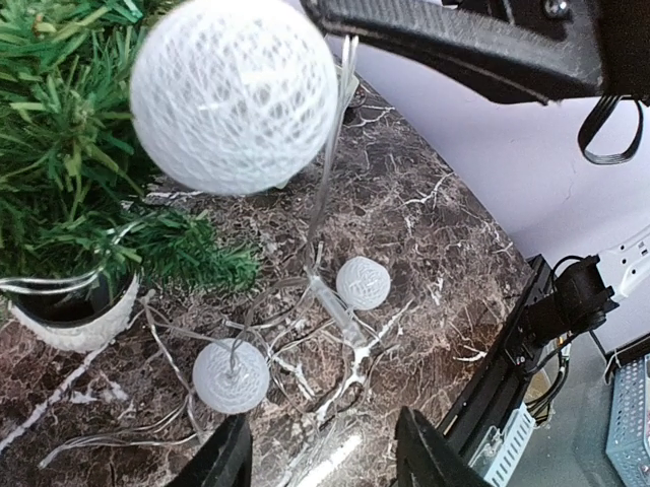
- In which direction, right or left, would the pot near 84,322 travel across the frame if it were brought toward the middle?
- Right
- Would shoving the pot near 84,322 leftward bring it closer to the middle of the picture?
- No
